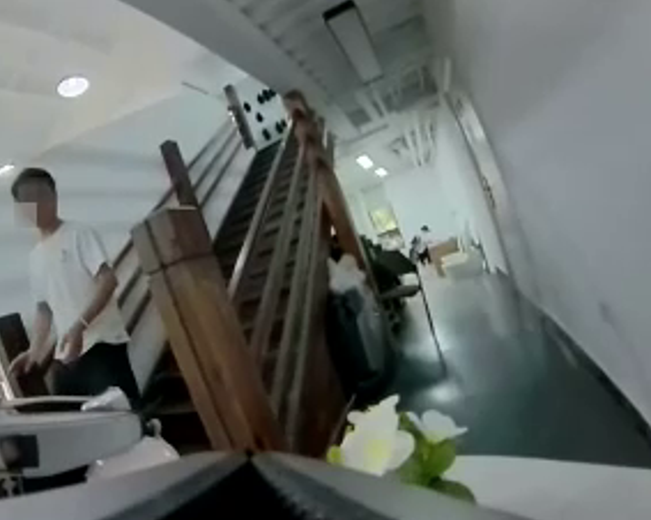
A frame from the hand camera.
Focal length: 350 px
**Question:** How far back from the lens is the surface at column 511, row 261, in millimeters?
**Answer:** 3284mm

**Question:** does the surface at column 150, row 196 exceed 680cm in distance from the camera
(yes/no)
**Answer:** no

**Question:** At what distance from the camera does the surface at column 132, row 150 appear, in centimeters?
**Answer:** 281.1cm

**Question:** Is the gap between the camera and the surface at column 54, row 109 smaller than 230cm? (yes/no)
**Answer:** no

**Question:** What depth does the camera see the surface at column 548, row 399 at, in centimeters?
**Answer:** 154.1cm

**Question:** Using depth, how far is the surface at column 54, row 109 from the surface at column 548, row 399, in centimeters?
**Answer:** 807.0cm

